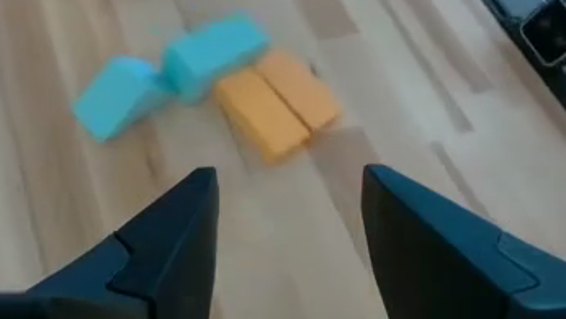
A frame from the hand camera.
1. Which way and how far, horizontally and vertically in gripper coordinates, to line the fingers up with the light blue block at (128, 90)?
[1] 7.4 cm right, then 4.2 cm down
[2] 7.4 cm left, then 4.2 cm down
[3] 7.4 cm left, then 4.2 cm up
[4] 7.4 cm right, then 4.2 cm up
2
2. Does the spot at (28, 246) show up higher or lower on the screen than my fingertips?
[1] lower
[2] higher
1
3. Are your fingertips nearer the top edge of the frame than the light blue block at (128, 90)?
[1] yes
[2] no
2
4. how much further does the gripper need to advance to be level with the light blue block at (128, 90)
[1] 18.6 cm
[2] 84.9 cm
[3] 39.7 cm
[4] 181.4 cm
1
